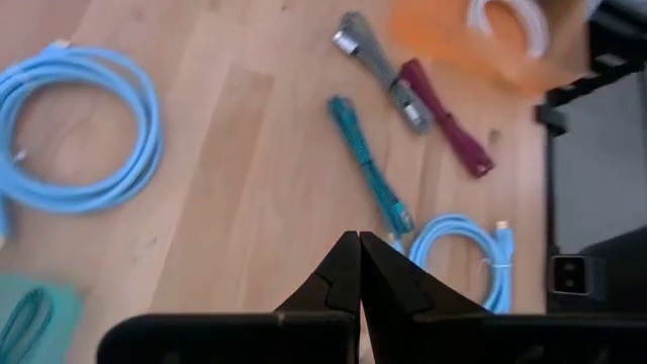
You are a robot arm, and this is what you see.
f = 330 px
depth to the surface at x=200, y=48: 13.4 inches.
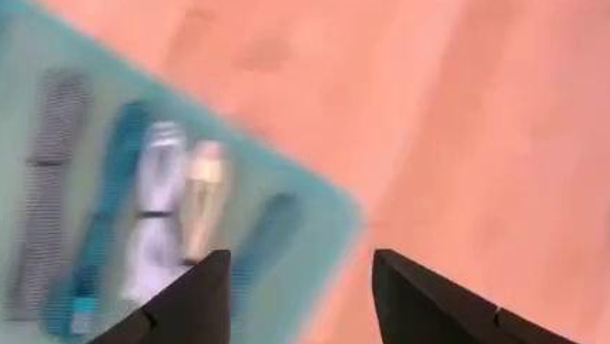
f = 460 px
depth to the surface at x=176, y=186: 12.5 inches.
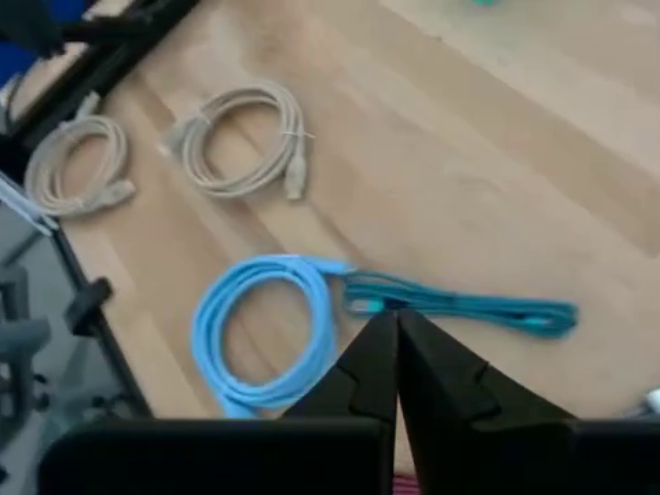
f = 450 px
depth to the surface at x=299, y=424: 1.4 inches.
